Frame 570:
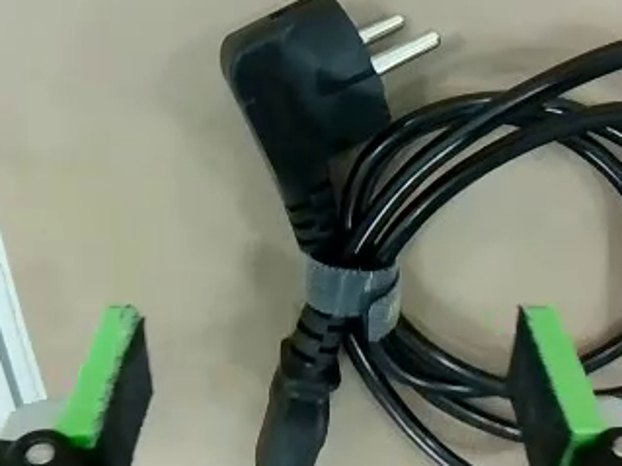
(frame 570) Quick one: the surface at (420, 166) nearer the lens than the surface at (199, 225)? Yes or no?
Yes
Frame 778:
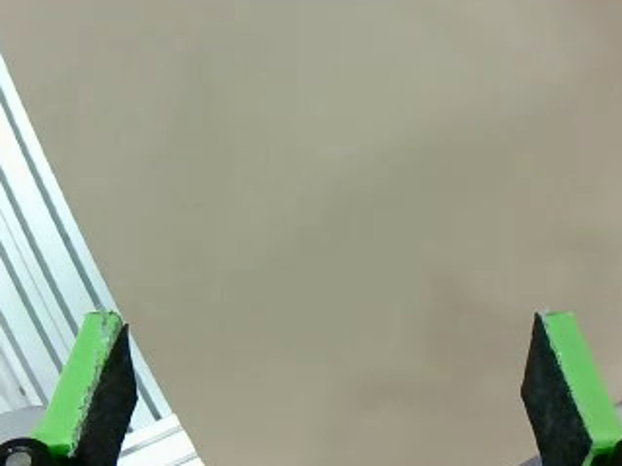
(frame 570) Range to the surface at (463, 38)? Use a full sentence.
The surface at (463, 38) lies at roughly 174 mm from the camera.
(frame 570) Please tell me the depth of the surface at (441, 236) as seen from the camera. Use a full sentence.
The surface at (441, 236) appears at a camera distance of 192 mm.
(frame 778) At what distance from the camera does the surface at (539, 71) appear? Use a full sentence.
Along the camera's viewing axis, the surface at (539, 71) is 500 mm out.
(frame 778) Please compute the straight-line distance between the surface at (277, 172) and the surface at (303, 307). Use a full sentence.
The real-world distance between the surface at (277, 172) and the surface at (303, 307) is approximately 95 mm.
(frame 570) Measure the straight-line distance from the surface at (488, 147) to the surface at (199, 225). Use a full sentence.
Going straight from the surface at (488, 147) to the surface at (199, 225) covers 81 mm.
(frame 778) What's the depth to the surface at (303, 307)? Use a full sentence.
The camera is separated from the surface at (303, 307) by 492 mm.
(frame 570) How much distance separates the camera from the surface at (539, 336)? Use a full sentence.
The surface at (539, 336) appears at a camera distance of 125 mm.
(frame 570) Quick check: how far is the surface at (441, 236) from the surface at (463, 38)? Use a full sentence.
The real-world distance between the surface at (441, 236) and the surface at (463, 38) is approximately 54 mm.
